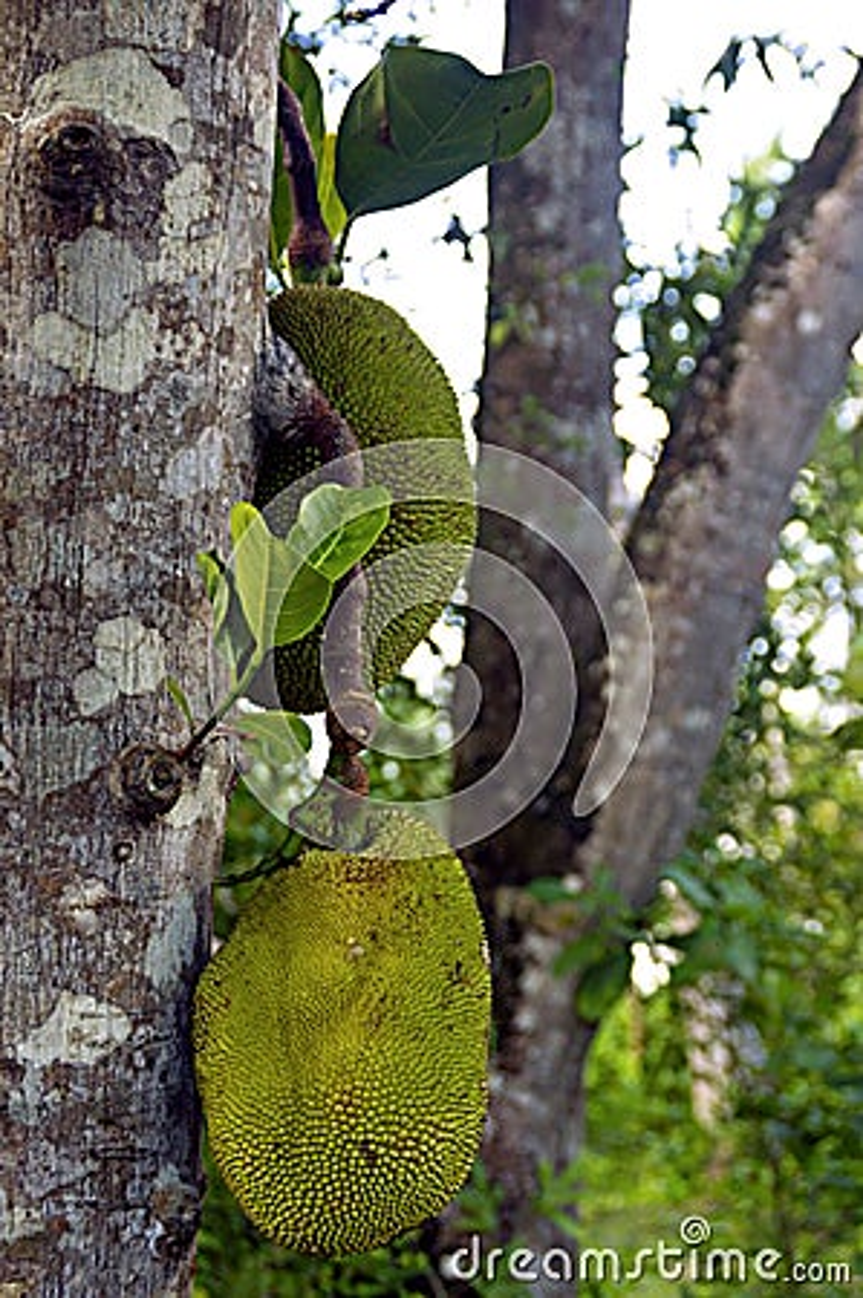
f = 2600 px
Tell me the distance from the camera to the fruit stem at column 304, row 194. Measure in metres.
About 1.96 m
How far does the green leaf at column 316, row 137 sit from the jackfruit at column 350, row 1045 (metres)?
About 0.78 m
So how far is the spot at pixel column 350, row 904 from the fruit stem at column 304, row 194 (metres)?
About 0.55 m
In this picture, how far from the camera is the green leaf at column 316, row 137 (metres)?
About 2.11 m
